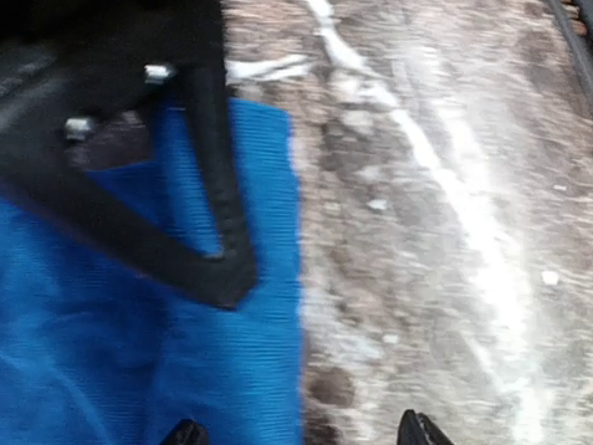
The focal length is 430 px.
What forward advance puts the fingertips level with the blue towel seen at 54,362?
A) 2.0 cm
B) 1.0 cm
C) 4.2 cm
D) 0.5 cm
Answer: C
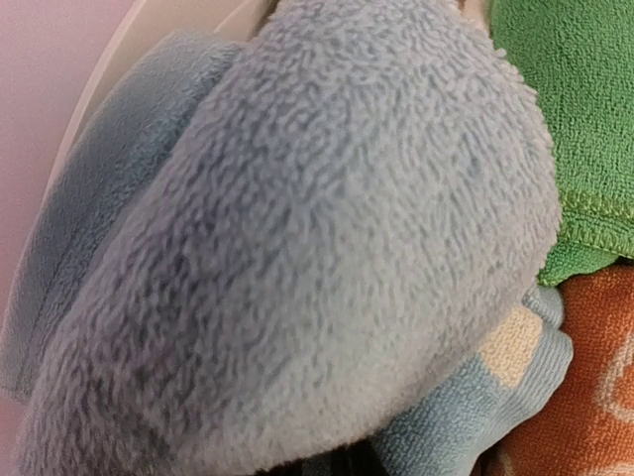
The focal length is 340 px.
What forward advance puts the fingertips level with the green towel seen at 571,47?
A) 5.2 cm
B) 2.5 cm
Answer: B
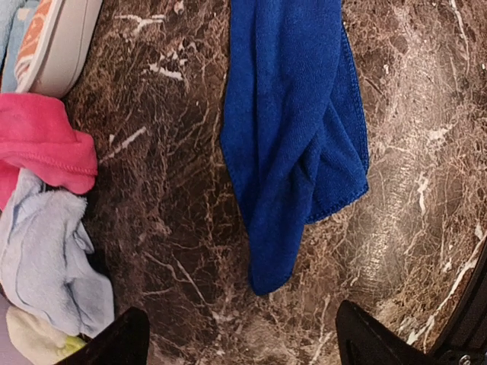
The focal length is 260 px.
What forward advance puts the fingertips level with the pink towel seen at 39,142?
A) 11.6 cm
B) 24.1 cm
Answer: A
